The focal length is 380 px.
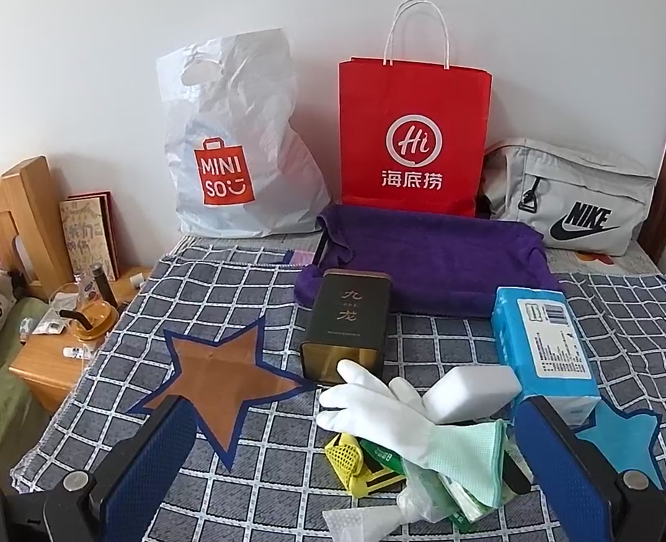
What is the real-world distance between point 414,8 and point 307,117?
279 millimetres

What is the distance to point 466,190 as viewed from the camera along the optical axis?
23.03 inches

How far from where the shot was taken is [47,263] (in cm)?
76.4

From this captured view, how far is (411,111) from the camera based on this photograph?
20.66 inches

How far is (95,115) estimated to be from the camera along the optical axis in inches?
26.56

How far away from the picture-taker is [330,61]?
0.596m

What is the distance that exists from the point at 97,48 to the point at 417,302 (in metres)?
0.797

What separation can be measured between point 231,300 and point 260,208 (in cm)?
14.9

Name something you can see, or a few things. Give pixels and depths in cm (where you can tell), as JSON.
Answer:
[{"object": "clear plastic wrap", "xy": [363, 526]}, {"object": "blue tissue pack", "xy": [543, 349], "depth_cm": 33.3}, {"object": "checked cloth", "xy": [252, 486], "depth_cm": 28.8}]

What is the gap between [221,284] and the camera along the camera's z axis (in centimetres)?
52.1

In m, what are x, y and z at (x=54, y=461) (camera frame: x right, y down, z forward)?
(-0.283, 0.183, 0.270)

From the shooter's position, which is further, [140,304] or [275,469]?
[140,304]

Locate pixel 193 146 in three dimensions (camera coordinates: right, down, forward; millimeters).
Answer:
(-205, -183, 514)

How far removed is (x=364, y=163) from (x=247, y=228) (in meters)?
0.211

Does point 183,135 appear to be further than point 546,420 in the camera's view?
Yes

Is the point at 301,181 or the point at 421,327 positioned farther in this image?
the point at 301,181

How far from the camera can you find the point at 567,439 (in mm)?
76

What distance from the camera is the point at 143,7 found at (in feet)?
1.771
